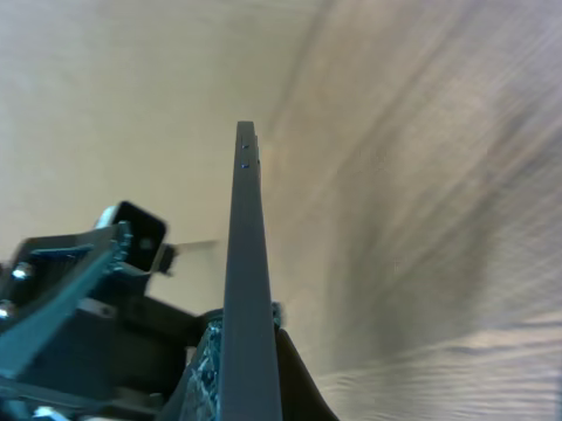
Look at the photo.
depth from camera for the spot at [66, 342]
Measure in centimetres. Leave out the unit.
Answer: 18
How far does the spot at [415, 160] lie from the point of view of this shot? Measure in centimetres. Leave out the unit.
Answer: 35
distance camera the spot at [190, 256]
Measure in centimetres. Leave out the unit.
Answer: 103
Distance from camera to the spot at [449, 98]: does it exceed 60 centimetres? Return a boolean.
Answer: false
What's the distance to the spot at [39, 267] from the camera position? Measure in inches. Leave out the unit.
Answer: 7
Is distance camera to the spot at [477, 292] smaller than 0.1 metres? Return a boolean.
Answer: false
